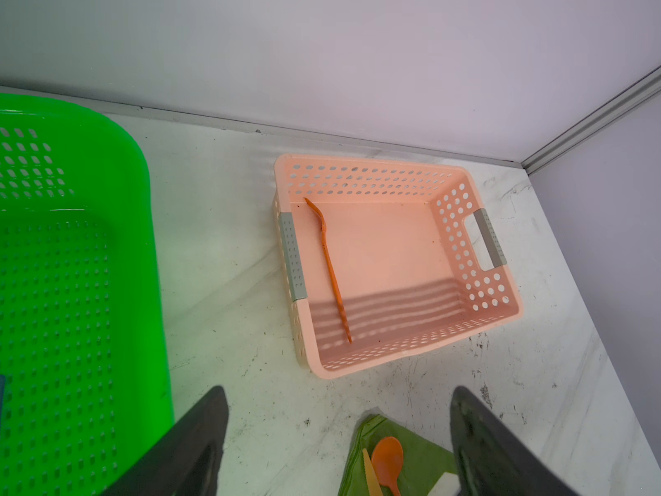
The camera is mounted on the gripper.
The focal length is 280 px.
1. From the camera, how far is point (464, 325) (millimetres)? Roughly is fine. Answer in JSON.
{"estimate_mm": 351}
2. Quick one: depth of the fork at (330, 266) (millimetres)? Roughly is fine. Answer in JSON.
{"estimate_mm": 350}
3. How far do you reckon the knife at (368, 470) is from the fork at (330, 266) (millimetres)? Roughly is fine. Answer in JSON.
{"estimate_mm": 205}
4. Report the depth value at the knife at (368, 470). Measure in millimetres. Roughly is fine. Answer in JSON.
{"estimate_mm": 286}
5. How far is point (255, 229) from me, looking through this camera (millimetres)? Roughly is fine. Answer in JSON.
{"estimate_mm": 341}
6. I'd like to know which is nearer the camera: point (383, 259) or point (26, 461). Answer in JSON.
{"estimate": "point (26, 461)"}
